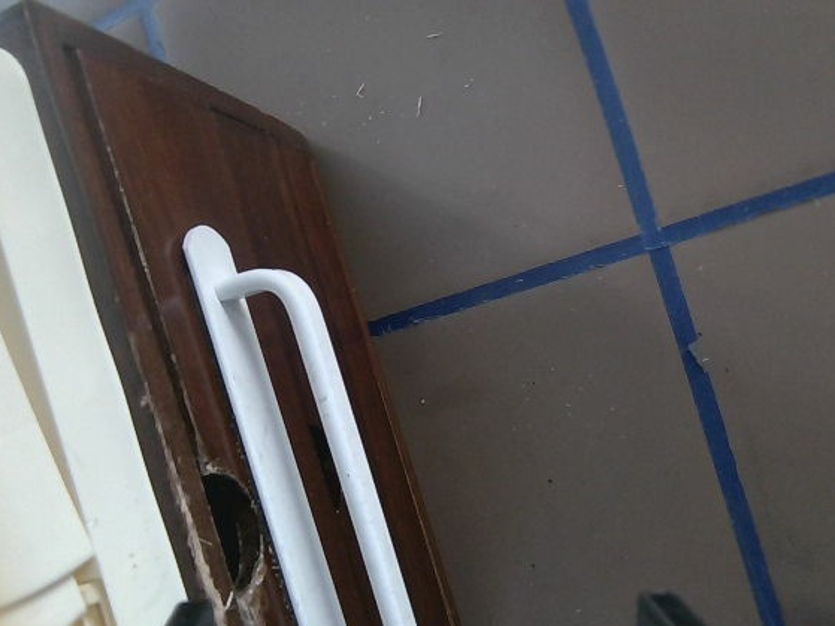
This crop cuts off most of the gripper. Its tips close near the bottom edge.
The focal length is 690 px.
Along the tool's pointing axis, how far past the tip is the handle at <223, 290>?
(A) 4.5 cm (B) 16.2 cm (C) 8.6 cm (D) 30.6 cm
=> (C) 8.6 cm
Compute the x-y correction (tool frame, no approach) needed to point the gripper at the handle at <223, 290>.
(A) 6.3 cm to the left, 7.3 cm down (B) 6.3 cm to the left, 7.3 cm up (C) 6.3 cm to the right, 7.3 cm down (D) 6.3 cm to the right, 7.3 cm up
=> (B) 6.3 cm to the left, 7.3 cm up
